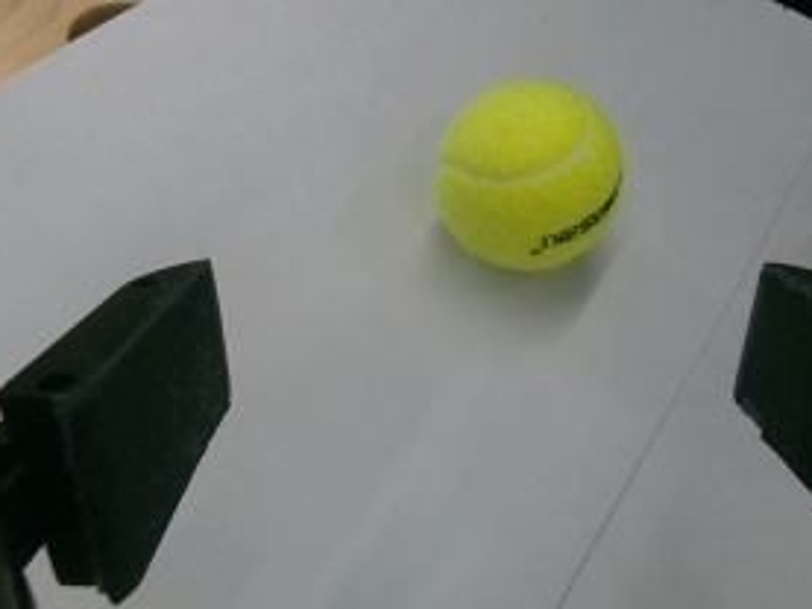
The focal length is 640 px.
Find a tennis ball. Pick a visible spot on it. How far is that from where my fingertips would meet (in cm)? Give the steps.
Where the fingertips would meet: pixel (470, 323), depth ~ 10.8 cm
Tennis ball: pixel (532, 168), depth ~ 19.9 cm
Ahead = object depth - fingertip depth = 19.9 - 10.8 = 9.1 cm
Right of the fingertips ~ 2.3 cm
Down from the fingertips ~ -5.3 cm
Straight-line distance = sqrt(ahead**2 + right**2 + down**2) = sqrt(9.1**2 + 2.3**2 + (-5.3)**2) = 10.8 cm
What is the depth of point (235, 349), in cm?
21.8
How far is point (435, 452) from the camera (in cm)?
20.9
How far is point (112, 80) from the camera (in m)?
0.273
